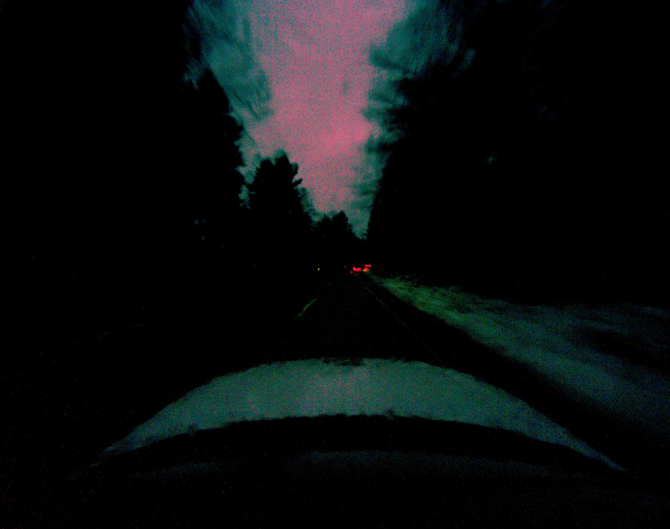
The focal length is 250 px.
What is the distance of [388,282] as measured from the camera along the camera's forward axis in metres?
20.6

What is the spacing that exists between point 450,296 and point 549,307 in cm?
463

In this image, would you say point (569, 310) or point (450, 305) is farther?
point (450, 305)

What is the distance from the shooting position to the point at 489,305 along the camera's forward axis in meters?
8.45

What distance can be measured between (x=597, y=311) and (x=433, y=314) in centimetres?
336

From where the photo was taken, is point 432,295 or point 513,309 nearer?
point 513,309

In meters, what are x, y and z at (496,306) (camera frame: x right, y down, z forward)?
(5.03, 1.39, 8.05)

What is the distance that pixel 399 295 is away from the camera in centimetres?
1193

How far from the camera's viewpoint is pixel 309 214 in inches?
2357

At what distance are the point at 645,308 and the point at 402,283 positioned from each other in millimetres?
15160

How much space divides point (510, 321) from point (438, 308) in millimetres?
2043

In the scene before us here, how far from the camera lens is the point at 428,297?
1163cm

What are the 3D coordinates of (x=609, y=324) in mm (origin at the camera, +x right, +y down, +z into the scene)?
(4629, 1048, 4306)

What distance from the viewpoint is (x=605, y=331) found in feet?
13.8

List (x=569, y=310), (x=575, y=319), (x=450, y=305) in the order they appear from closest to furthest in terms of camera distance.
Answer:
(x=575, y=319) → (x=569, y=310) → (x=450, y=305)

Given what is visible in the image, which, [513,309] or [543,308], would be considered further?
[513,309]

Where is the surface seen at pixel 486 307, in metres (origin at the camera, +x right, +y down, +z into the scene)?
(4.78, 1.43, 8.14)

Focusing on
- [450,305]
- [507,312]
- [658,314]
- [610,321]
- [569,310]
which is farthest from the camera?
[450,305]

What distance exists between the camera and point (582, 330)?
182 inches

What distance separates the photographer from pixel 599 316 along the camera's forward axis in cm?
465

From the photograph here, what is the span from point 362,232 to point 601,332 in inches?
1984

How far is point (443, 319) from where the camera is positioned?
22.6 ft

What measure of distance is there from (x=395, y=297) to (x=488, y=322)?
16.1 feet
